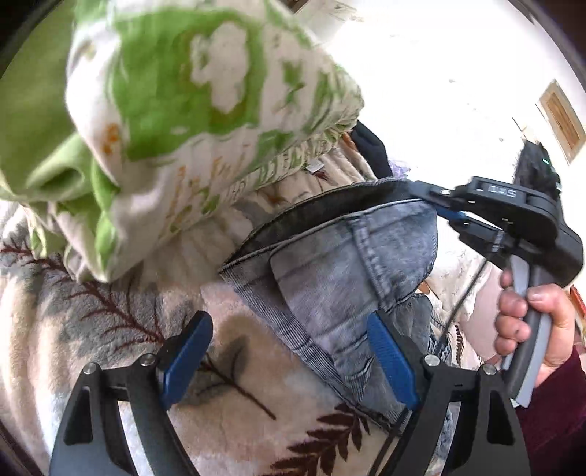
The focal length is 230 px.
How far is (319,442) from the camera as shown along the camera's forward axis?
111mm

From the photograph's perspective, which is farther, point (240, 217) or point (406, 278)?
point (240, 217)

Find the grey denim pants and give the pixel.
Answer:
(341, 278)

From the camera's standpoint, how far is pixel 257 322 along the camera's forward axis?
138 mm

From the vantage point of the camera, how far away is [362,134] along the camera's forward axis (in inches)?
19.25

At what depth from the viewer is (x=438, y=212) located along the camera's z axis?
0.166m

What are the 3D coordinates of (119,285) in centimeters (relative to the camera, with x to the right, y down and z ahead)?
(-9.3, 1.8, 9.7)

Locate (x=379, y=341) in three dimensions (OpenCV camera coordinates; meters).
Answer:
(0.043, 0.042, 0.094)

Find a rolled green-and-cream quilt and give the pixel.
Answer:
(175,110)

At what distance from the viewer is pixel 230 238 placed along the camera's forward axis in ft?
0.538

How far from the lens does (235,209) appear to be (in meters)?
0.186

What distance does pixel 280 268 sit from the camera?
13.1cm

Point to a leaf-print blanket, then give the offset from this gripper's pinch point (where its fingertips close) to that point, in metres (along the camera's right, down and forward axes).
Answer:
[109, 330], offset (-0.090, 0.005, -0.049)

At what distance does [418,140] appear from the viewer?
0.654m

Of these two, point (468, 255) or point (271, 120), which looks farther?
point (468, 255)

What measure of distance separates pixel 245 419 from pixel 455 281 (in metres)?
0.548

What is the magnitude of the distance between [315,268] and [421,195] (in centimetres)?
12.3

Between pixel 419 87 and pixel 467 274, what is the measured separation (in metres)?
0.678

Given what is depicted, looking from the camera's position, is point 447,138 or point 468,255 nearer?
point 468,255

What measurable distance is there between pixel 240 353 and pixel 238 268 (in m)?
0.052
